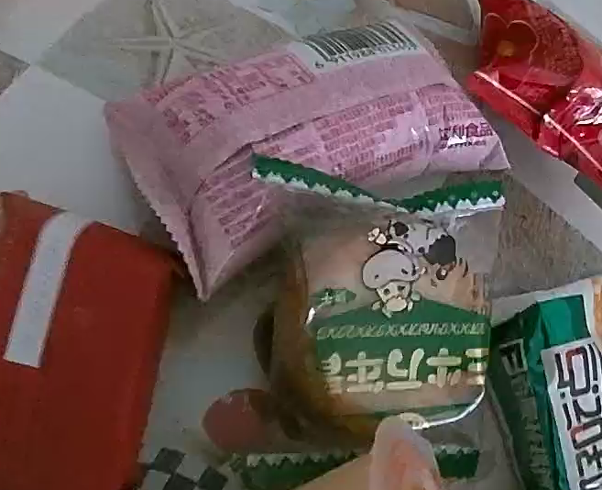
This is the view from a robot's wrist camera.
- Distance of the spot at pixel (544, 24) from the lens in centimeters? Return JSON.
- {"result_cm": 17.2}
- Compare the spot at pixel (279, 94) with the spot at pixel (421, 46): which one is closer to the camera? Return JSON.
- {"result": "spot at pixel (279, 94)"}
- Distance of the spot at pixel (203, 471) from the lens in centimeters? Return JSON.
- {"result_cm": 12.8}
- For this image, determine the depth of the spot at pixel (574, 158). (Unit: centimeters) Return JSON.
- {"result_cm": 16.7}
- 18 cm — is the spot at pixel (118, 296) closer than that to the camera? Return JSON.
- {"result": true}
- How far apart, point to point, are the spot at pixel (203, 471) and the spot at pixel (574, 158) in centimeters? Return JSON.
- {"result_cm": 14.6}
